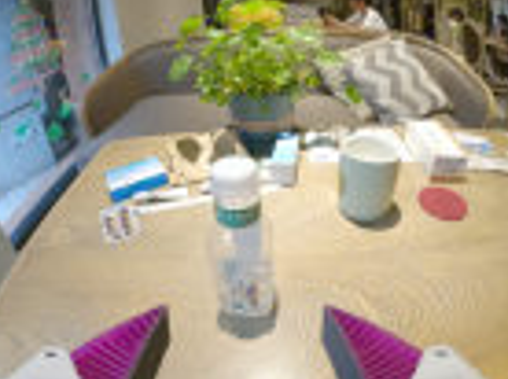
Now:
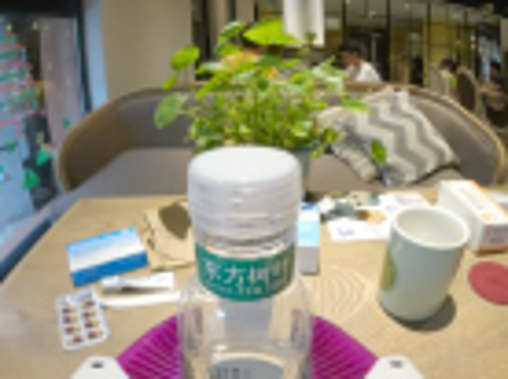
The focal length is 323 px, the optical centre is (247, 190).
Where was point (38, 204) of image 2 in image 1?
[59, 156]
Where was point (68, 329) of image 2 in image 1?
[109, 231]
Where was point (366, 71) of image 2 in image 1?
[372, 18]
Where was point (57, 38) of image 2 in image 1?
[70, 3]
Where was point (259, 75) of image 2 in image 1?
[250, 36]
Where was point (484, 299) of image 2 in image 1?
[428, 214]
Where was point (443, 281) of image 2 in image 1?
[385, 191]
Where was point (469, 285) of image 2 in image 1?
[417, 202]
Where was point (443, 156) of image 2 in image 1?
[436, 101]
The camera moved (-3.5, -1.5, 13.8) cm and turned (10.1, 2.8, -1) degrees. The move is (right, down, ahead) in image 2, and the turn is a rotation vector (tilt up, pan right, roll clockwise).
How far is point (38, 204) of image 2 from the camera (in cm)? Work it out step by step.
Match in image 1: (59, 156)
Lens distortion: too large to triangulate
Estimated depth ≈ 119.2 cm
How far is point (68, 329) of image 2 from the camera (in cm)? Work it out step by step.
Match in image 1: (109, 231)
Lens distortion: too large to triangulate
Estimated depth ≈ 28.4 cm
